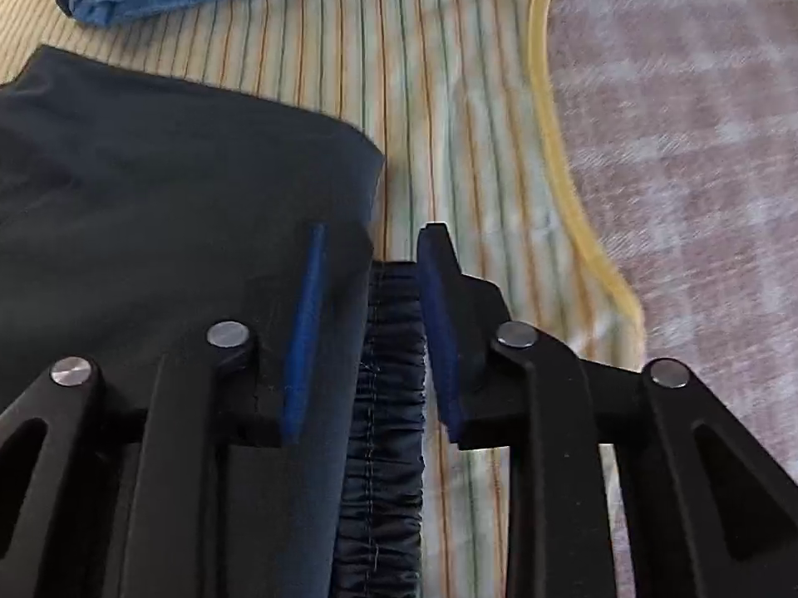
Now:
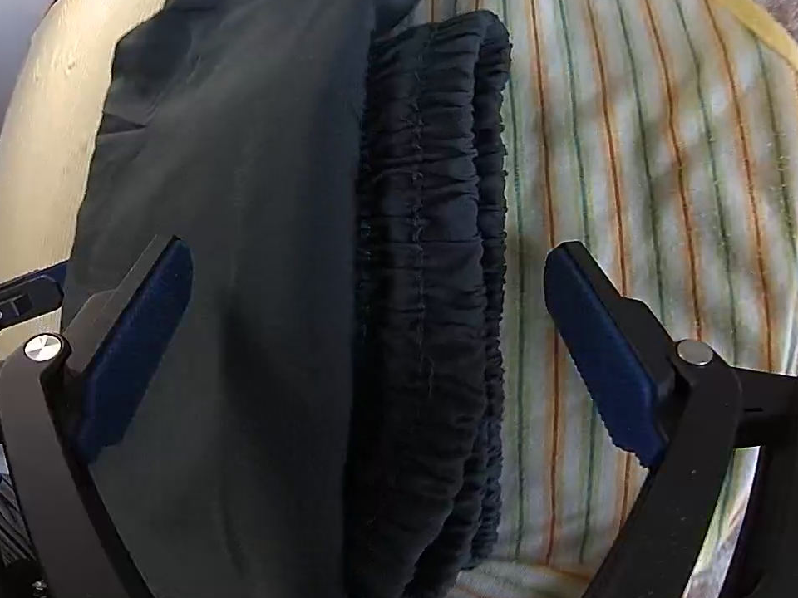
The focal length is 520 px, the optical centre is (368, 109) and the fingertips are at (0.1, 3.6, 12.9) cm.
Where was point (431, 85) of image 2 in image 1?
[385, 342]
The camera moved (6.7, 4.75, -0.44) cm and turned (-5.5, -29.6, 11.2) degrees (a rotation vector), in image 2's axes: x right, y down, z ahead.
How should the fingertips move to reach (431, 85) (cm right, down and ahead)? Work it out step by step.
In image 1: (385, 342)
Lens distortion: large, but it mostly cancels out here
Without the rotation = (385, 342) rotated by (5.5, 29.6, -11.2) degrees = (729, 284)
Shift in x = 729 - 431 = 298 px
Pixels from centre = 729 - 368 = 361 px
Depth = (focal length * move right - pixels from centre * move ahead) / shift = (520 * 6.7 - 361 * (-0.44)) / 298 = (3484 - (-158.84)) / 298 = 3642.84 / 298 = 12.2 cm
Right of the camera = (x - centre x) * depth / focal length = (431 - 368) * 12.2 / 520 = 1.5 cm
Down from the camera = (y - centre y) * depth / focal length = (85 - 109) * 12.2 / 520 = -0.6 cm
Offset = (right, down, depth) - fingertips = (1.5, -0.6, 12.2) - (0.1, 3.6, 12.9) = (1.4, -4.2, -0.7) cm
Would the fingertips close on that exact spot? no
